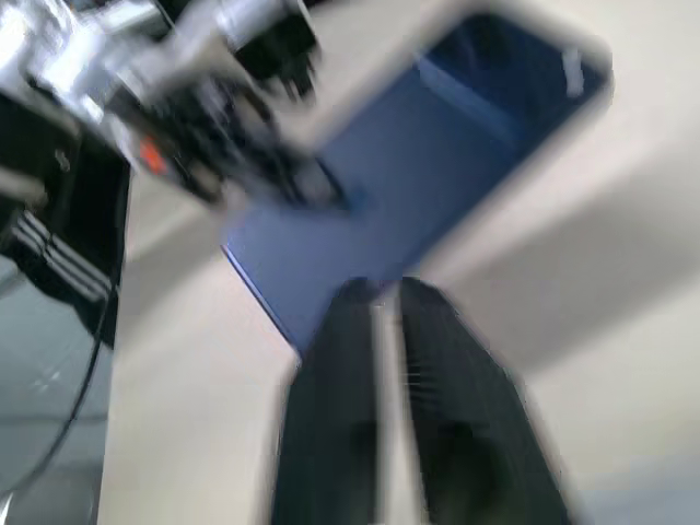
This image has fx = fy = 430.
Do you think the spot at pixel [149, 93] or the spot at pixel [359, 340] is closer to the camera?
The spot at pixel [359, 340].
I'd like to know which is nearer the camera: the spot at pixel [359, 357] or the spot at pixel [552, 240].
The spot at pixel [359, 357].
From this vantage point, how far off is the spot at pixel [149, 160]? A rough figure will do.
202 millimeters.
